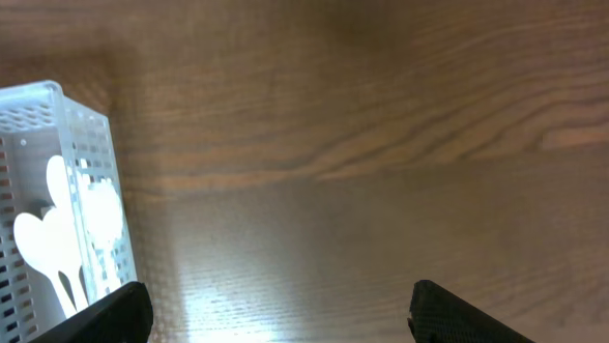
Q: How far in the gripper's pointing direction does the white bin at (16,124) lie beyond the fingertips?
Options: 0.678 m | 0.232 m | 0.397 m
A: 0.232 m
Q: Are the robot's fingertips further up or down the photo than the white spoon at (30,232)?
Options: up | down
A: down
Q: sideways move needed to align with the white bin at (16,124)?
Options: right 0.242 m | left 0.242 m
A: left 0.242 m
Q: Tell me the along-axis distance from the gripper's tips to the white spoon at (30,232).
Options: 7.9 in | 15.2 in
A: 7.9 in
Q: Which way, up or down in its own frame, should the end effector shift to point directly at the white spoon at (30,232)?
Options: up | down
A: down
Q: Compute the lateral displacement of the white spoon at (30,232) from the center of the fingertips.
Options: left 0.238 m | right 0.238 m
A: left 0.238 m
